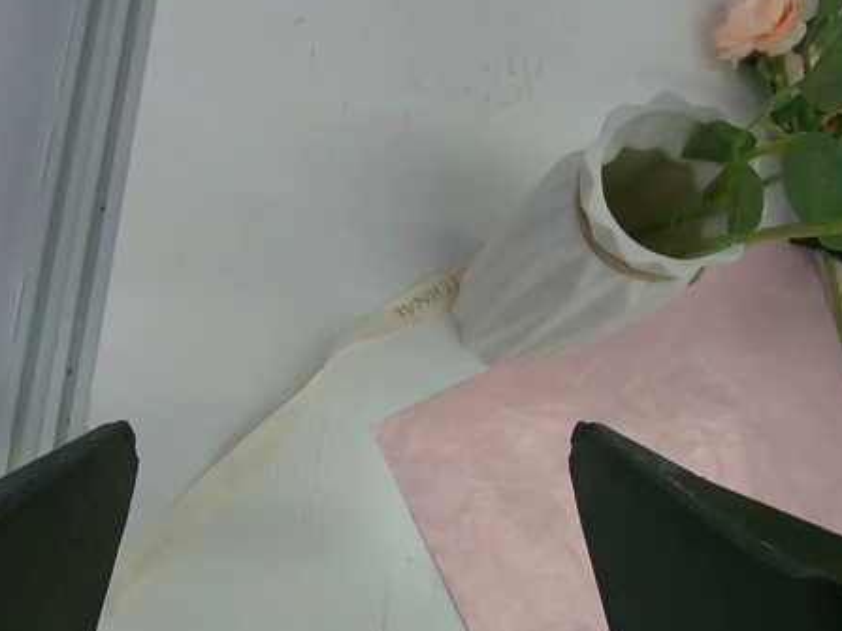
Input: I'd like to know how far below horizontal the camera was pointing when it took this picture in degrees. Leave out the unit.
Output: 76
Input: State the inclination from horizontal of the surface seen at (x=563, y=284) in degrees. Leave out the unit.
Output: 85
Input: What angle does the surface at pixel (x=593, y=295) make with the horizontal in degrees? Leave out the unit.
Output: 83
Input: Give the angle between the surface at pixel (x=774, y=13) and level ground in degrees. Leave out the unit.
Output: 27
